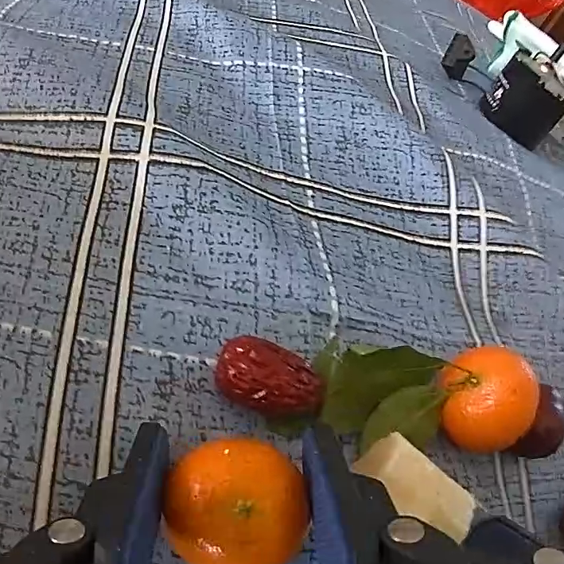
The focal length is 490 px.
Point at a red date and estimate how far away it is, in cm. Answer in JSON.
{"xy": [266, 375], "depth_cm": 13.2}
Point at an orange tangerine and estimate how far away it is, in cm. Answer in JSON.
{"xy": [236, 507], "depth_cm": 9.8}
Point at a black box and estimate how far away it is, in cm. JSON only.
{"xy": [525, 100], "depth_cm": 27.7}
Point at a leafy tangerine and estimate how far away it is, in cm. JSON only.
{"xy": [490, 399], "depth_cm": 13.9}
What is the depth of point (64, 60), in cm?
18.7
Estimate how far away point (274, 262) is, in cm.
16.3
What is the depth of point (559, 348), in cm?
19.7
